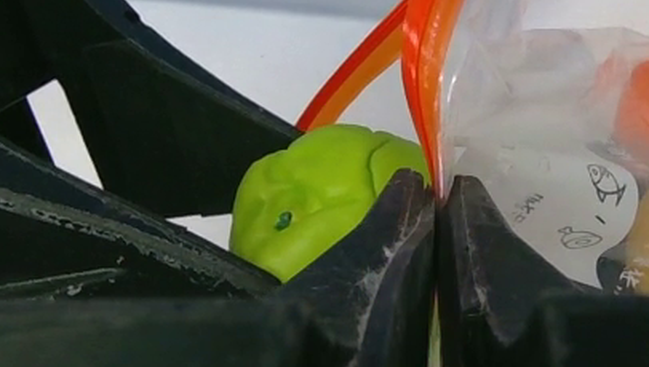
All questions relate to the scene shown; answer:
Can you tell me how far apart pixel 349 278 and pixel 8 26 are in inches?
6.08

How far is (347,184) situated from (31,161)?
0.069 meters

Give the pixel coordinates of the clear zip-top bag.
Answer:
[609,174]

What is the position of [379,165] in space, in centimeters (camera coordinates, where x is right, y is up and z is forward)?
(1.4, 0.5, 17.5)

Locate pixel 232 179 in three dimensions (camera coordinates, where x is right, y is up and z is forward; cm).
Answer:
(-2.7, 0.2, 21.7)

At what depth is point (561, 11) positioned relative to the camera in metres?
0.372

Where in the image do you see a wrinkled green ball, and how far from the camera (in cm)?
[310,192], 18.0 cm

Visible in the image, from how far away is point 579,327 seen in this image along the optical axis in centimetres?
3.4

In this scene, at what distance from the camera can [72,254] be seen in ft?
0.498

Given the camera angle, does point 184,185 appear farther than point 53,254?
Yes

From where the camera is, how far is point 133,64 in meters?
0.207

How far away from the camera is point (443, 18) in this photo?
13.5 cm

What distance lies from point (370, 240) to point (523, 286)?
28mm

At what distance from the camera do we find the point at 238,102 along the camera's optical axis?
0.680 ft

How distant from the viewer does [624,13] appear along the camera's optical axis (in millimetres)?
351

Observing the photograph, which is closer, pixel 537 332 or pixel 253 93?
pixel 537 332

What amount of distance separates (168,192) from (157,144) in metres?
0.016

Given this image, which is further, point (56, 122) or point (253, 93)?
point (56, 122)

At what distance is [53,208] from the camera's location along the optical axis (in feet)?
0.481
